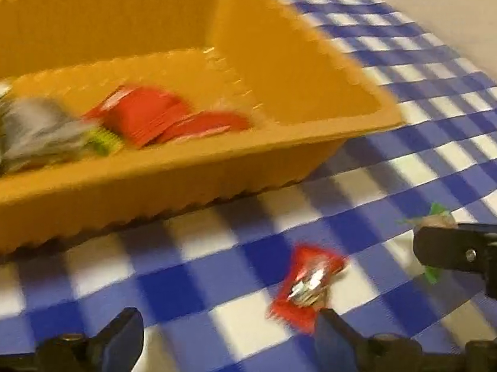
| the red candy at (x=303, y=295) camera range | 20 centimeters |
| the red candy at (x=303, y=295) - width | 2 centimeters |
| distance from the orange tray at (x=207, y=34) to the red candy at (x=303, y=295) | 24 centimeters |
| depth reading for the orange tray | 34 centimeters |
